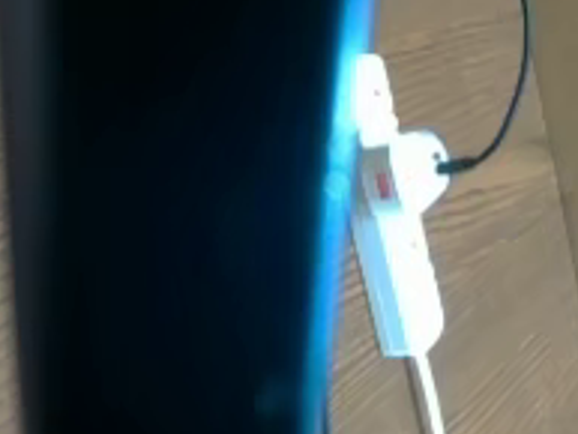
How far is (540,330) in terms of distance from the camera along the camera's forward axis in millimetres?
932

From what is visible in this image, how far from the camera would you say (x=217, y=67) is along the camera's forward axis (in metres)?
0.046

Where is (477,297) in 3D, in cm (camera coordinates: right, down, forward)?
(15.2, 6.7, 82.9)

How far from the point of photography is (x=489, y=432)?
2.682 feet

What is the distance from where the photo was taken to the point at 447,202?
800 millimetres

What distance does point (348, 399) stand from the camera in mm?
648

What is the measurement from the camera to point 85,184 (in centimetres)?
4.7

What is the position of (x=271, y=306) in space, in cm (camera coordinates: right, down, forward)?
(-0.1, 0.5, 5.1)

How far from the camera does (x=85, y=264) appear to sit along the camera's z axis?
48mm

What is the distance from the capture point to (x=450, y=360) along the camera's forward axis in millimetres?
775

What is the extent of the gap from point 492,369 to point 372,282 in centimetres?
21.1

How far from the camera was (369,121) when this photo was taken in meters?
0.650

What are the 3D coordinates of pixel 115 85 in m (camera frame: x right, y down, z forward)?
(-0.008, -0.006, 0.045)
